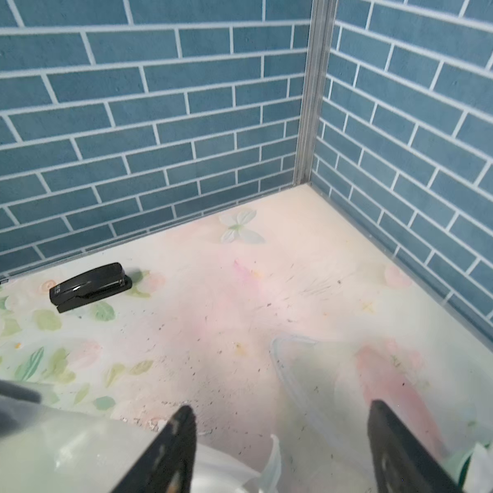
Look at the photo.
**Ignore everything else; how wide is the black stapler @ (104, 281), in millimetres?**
44 millimetres wide.

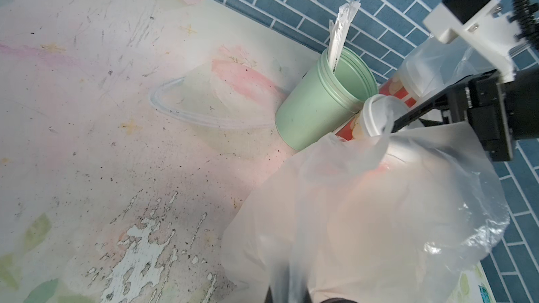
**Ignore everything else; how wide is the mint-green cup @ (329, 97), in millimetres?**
90 millimetres wide.

